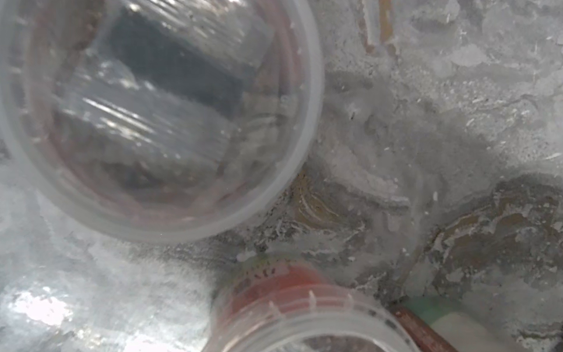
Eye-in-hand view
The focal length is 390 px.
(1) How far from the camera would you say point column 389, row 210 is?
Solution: Somewhere near 165 mm.
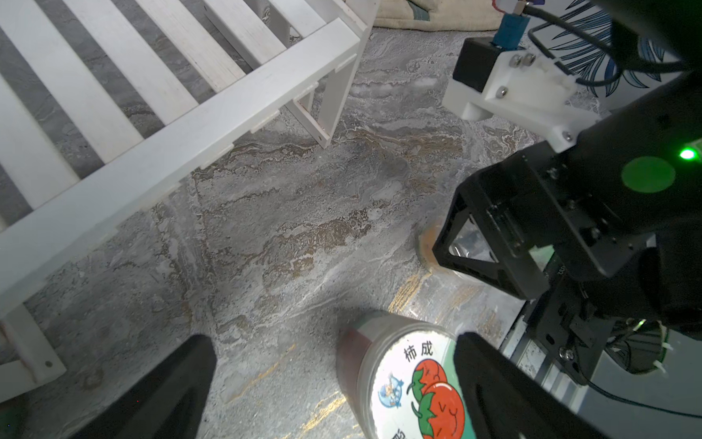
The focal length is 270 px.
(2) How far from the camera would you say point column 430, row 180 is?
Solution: Somewhere near 308 mm.
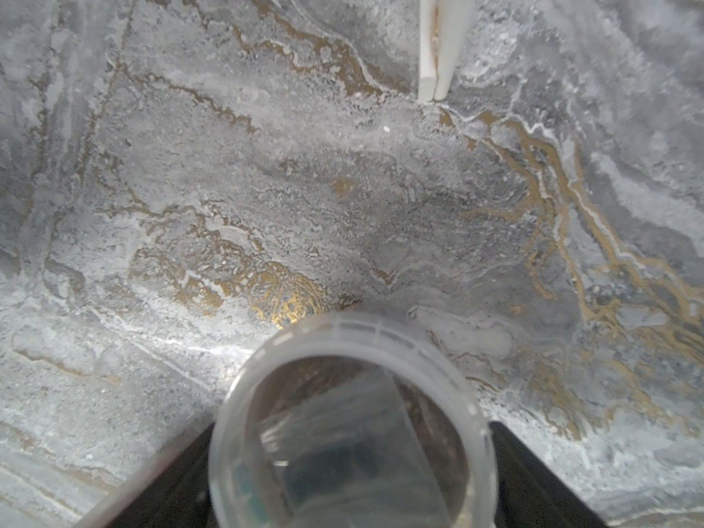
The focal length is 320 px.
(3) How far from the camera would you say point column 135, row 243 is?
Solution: Somewhere near 158 mm.
